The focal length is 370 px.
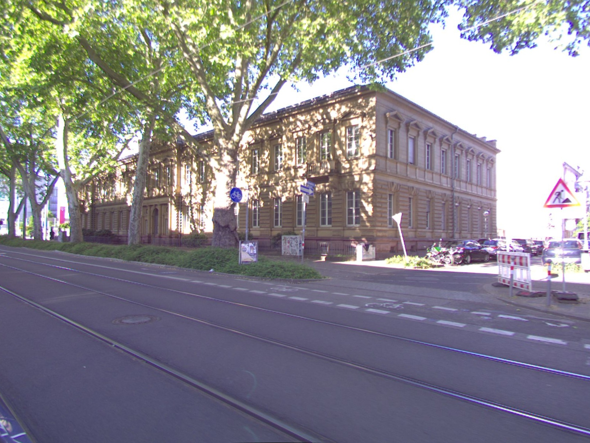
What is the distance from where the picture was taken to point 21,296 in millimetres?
8246

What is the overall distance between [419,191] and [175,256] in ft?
57.9

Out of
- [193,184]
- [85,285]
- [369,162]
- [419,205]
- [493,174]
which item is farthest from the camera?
[493,174]

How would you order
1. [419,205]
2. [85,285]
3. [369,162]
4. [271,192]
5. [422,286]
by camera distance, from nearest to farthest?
1. [85,285]
2. [422,286]
3. [369,162]
4. [419,205]
5. [271,192]

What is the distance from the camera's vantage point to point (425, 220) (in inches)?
1072

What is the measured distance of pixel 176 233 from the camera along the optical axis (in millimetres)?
36980

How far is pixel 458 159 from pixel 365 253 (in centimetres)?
1685

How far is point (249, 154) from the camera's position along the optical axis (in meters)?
30.9

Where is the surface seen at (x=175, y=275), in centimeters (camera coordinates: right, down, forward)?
(-445, 197, 1354)

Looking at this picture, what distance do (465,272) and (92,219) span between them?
50.5 m

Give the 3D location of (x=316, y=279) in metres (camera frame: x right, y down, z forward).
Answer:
(0.75, 2.00, 13.13)

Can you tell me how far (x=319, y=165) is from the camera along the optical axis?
24.7 meters

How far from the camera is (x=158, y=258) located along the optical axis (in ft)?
58.2

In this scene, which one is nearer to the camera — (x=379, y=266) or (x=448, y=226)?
(x=379, y=266)

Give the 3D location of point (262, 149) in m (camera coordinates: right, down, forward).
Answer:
(-2.66, -5.69, 29.91)

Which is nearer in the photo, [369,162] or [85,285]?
[85,285]

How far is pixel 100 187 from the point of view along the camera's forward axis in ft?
167

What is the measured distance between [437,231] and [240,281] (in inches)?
815

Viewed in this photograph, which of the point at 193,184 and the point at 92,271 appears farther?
the point at 193,184

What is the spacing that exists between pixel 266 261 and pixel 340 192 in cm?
1041

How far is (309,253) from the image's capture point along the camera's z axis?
84.1 ft

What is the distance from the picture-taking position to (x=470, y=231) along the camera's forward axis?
113ft

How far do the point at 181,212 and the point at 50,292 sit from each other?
2907cm
